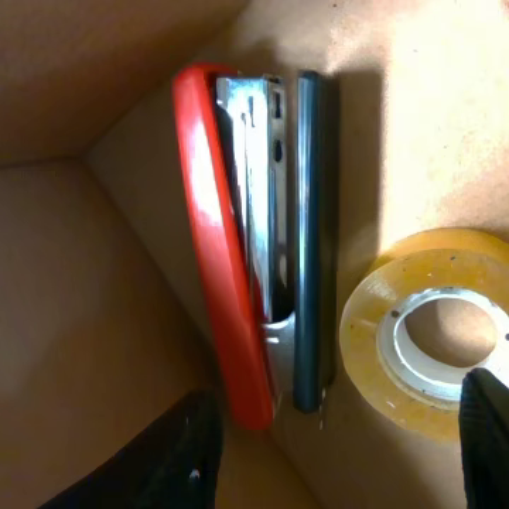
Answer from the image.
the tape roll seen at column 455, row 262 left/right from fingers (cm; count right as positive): +3.2
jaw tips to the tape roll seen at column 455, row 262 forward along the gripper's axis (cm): 2.8
